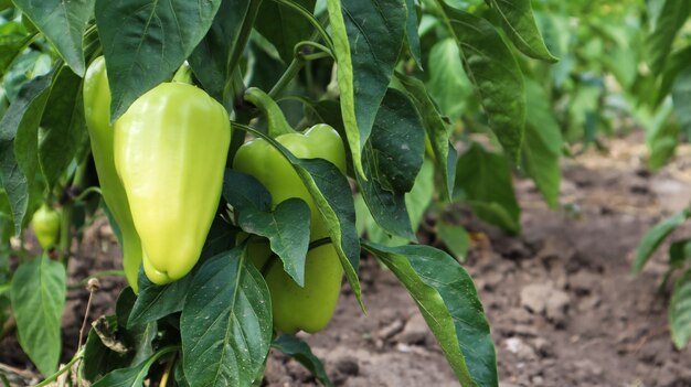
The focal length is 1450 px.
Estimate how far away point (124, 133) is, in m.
0.709
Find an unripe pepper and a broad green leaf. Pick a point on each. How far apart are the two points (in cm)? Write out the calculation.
Unripe pepper: pixel (108, 164), depth ~ 74.9 cm
Broad green leaf: pixel (329, 206), depth ~ 71.4 cm
Gap across the image ~ 11.7 cm
Depth gap = 74.9 - 71.4 = 3.5 cm
Straight-line distance = sqrt(gap across the image**2 + depth gap**2) = sqrt(11.7**2 + 3.5**2) = 12.2 cm
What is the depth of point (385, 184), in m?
0.794
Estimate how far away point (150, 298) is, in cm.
76.5
